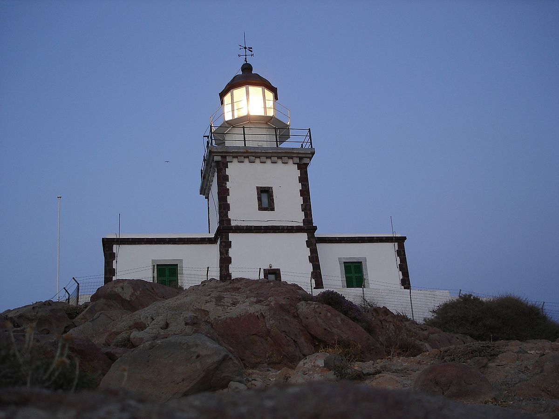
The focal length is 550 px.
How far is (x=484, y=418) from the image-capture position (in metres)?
3.53

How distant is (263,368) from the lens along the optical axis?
37.4 ft

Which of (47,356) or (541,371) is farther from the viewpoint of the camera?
(541,371)

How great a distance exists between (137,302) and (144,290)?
603mm

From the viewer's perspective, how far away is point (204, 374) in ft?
25.8

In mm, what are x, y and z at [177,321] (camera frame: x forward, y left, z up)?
(11648, 2175, -2384)

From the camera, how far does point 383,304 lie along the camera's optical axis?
66.7 feet

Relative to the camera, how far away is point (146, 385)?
25.0ft

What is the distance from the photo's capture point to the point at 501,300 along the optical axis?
19.6 m

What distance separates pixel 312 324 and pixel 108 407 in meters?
10.7

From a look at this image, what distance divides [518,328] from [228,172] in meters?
12.5

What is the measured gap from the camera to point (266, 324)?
1251 centimetres

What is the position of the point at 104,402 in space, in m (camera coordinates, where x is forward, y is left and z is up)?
(2.57, 0.82, -0.91)

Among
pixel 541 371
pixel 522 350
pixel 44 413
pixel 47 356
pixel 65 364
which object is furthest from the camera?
pixel 522 350

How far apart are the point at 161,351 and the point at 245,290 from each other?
676 cm

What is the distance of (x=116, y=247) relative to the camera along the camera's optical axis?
71.6 feet

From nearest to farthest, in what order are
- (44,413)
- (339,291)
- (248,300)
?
(44,413) < (248,300) < (339,291)

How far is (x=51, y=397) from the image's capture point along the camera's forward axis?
8.51ft

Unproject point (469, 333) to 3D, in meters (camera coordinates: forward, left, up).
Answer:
(18.28, -6.37, -4.16)

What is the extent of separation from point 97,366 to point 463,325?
13781 millimetres

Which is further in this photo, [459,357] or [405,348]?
[405,348]

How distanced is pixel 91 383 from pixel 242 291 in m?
9.99

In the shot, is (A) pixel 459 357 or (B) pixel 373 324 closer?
(A) pixel 459 357
